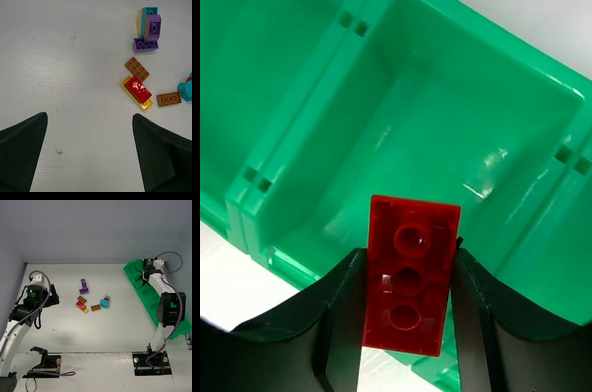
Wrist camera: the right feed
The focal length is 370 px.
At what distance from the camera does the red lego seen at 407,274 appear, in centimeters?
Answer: Roughly 13.7 cm.
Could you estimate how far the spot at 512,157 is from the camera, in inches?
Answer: Roughly 9.3 in.
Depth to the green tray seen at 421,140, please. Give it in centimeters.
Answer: Roughly 24.7 cm.
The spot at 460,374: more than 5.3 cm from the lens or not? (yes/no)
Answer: Yes.
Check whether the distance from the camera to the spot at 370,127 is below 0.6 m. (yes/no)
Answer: Yes.
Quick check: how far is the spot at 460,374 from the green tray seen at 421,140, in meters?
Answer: Roughly 0.165 m.
